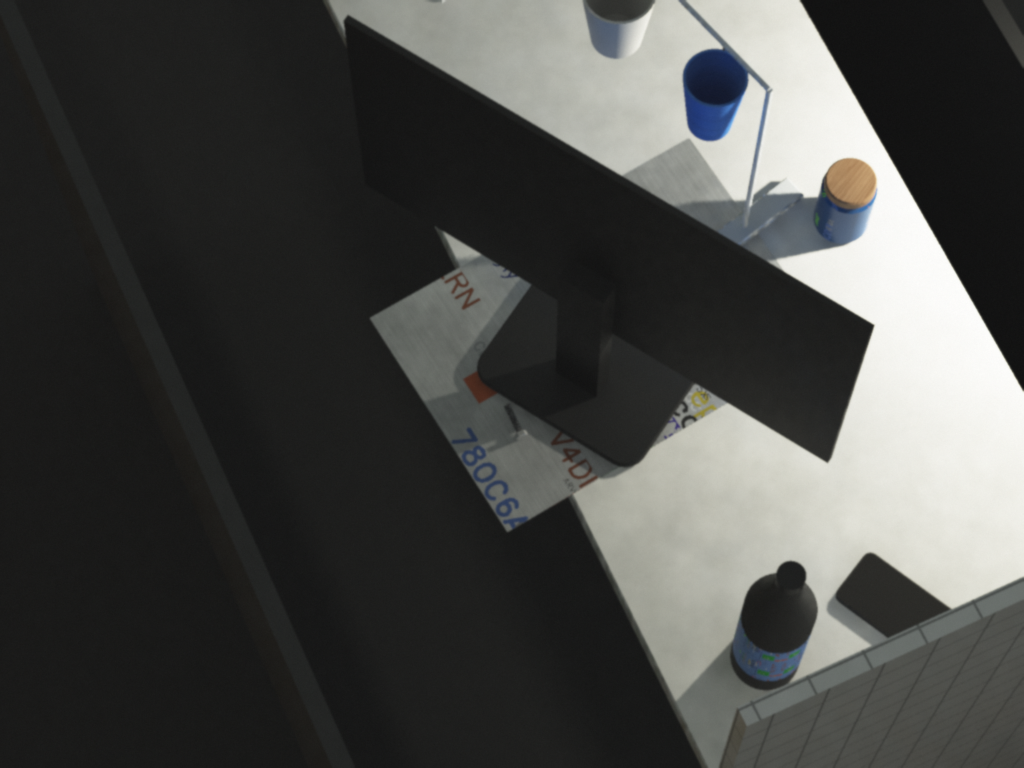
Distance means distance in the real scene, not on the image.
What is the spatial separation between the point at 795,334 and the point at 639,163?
1.897 feet

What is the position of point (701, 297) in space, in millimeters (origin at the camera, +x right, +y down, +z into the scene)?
(188, -86, 2572)

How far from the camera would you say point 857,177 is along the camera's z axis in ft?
9.541

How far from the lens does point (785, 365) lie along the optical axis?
8.499 ft

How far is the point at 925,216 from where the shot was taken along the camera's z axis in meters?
3.483

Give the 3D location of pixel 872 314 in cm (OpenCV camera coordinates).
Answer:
(41.3, -8.0, 296.4)

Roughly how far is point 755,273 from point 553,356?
526mm

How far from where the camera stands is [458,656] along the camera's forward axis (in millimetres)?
3734

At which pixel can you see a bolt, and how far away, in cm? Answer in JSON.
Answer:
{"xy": [515, 423], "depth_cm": 290.7}

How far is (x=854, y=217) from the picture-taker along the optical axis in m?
2.924

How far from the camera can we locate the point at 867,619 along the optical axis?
9.268 ft

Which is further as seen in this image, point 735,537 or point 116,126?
point 116,126

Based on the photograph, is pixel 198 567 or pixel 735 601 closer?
pixel 735 601

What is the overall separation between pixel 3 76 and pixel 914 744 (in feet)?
6.304

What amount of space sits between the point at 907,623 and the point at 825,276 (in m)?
0.422

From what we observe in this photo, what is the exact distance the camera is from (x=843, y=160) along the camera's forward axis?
2916mm

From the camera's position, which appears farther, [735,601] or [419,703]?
[419,703]

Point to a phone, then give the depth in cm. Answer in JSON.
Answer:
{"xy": [886, 597], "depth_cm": 283.4}

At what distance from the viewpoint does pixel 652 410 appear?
2.911 m
